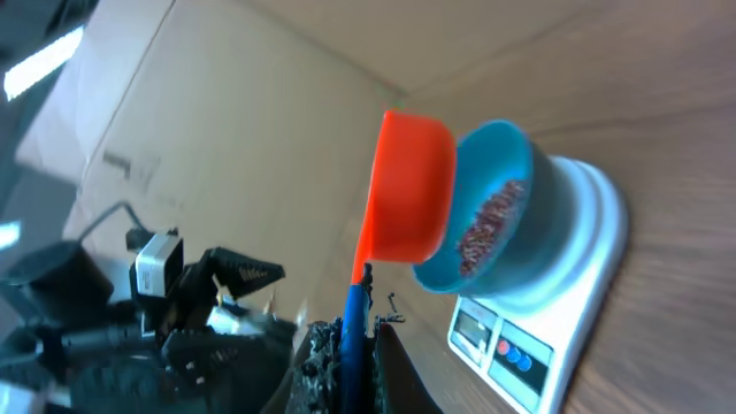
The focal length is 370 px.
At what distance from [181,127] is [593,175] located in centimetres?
93.8

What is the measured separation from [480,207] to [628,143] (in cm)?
14.6

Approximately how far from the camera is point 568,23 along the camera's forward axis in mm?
486

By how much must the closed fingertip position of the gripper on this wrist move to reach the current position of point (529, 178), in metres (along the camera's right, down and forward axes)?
(0.118, -0.054, 0.171)

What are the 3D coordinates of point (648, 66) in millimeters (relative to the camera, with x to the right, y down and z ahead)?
(263, -129, 343)

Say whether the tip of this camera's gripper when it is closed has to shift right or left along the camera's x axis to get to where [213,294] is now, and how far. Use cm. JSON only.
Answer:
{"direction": "left", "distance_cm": 16.2}

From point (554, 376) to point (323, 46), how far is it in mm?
942

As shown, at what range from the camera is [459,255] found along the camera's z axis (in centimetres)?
39.7

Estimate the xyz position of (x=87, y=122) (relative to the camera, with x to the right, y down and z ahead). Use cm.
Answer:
(-66.4, -19.9, 88.6)

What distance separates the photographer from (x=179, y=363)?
1.016ft

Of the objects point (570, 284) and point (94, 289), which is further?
point (94, 289)

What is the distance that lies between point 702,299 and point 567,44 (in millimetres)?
358

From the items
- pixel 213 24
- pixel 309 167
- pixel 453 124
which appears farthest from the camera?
pixel 309 167

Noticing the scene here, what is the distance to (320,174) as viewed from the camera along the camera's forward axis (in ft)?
3.57

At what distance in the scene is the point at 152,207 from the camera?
986 millimetres

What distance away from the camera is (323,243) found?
1134 millimetres

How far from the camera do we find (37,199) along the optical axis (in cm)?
126.8

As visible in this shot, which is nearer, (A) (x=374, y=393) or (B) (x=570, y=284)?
(A) (x=374, y=393)

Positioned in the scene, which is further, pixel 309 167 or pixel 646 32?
pixel 309 167

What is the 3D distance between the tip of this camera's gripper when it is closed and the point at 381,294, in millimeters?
576

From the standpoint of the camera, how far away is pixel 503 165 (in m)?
0.39

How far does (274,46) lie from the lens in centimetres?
96.3

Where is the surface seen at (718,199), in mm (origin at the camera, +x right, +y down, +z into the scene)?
(235, -4, 247)

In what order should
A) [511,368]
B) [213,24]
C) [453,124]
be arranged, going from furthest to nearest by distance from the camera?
1. [213,24]
2. [453,124]
3. [511,368]

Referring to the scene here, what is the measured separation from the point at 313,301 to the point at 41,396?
70.5cm

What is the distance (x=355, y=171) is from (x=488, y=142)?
0.77m

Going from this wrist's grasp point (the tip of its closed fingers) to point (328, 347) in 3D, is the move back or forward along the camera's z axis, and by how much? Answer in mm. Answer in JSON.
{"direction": "back", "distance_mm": 20}
